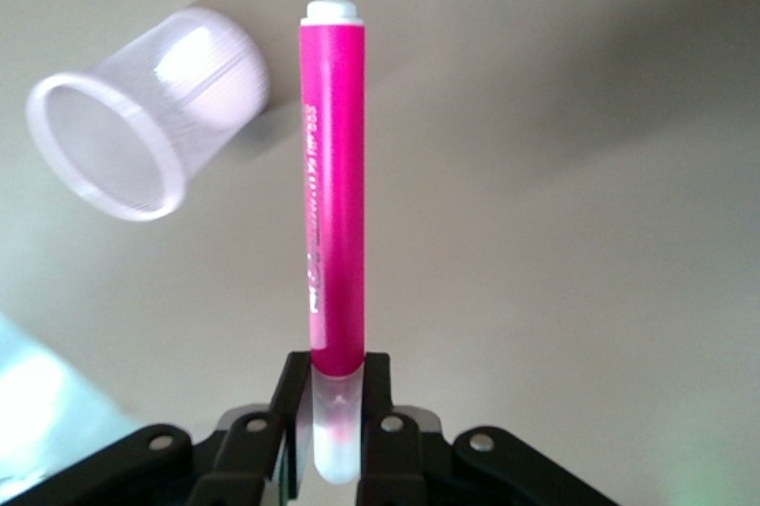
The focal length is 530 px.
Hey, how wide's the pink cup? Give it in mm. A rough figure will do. 74
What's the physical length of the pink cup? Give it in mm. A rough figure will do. 131
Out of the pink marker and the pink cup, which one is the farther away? pink cup
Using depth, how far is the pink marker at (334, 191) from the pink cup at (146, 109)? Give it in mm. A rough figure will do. 161
